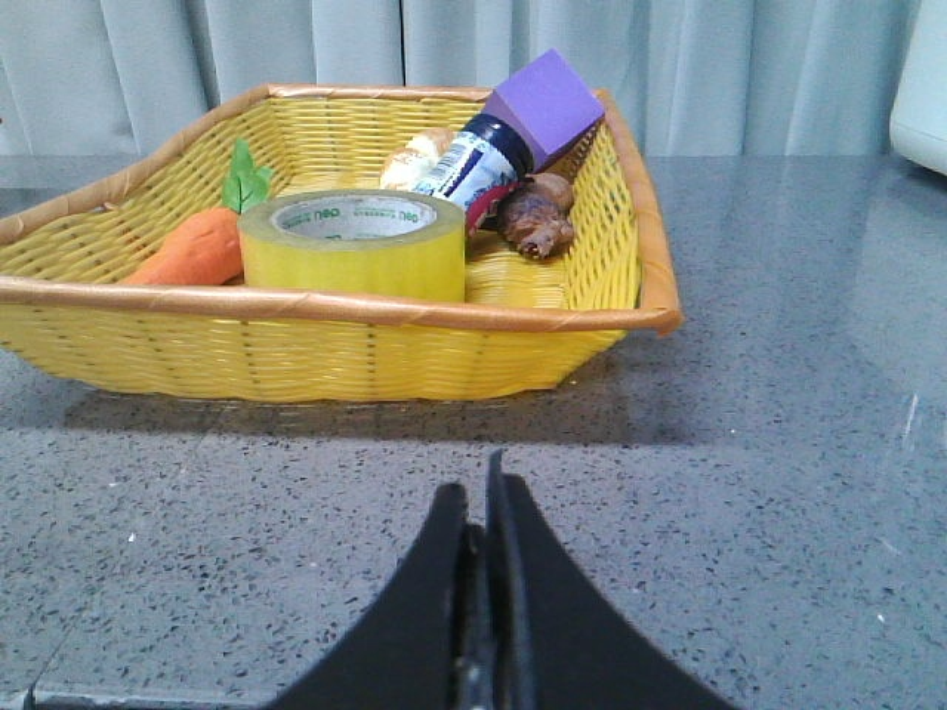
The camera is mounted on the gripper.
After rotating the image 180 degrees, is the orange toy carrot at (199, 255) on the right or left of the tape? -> Right
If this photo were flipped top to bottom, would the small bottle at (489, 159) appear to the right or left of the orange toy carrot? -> Right
